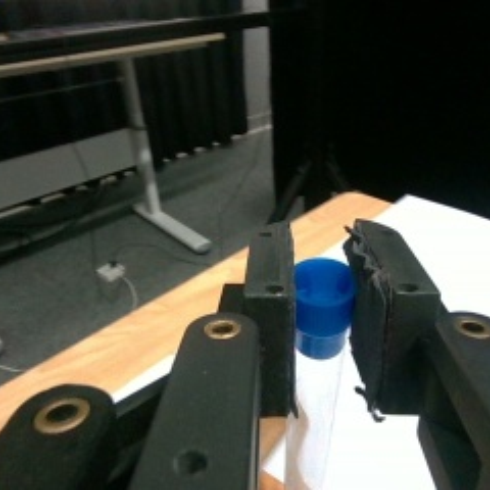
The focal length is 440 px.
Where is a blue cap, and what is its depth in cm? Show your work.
Pixel: (323, 274)
Edge pixels: (324, 260), (324, 358)
Span in pixels = 358 − 260 = 98 px
Actual span ≈ 2.0 cm
Depth = focal length × actual span / span in pixels = 440 × 2.0 / 98 = 9.0 cm
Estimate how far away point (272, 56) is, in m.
1.330
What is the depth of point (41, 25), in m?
1.659
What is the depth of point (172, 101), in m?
2.210
